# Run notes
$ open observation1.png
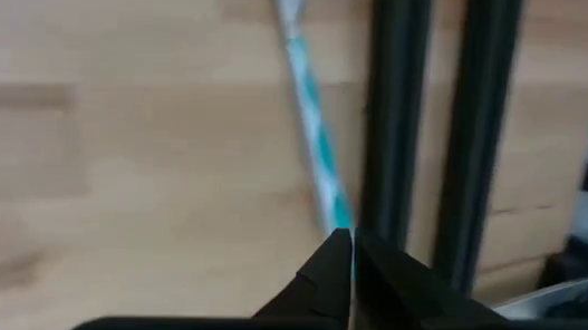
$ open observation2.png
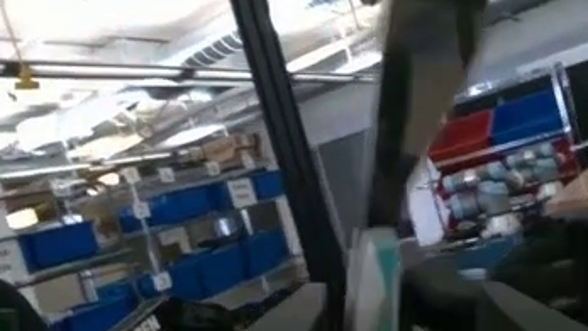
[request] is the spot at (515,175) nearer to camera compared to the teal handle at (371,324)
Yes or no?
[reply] no
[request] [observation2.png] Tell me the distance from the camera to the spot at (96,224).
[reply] 359.9 centimetres
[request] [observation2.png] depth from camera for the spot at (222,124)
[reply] 497.6 centimetres
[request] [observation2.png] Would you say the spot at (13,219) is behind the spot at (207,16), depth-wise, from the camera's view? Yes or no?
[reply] no
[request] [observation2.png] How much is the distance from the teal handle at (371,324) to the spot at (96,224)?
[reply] 373.1 centimetres
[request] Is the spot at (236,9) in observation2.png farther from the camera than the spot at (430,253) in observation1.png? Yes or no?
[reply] yes
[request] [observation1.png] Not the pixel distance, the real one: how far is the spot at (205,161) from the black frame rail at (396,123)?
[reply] 9.6 centimetres
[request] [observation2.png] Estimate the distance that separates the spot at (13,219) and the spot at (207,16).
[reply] 200.0 centimetres
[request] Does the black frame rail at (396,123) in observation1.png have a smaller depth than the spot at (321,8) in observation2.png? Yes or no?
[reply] yes
